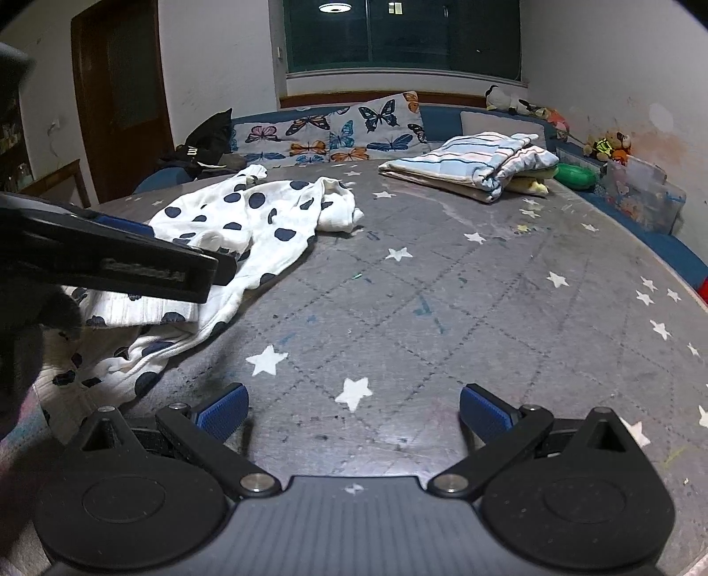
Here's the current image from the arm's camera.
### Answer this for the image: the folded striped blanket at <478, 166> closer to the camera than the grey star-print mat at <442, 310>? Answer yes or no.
No

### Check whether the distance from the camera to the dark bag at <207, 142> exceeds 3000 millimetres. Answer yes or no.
No

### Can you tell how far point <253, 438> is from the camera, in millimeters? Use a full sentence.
The distance from the camera to point <253, 438> is 150 millimetres.

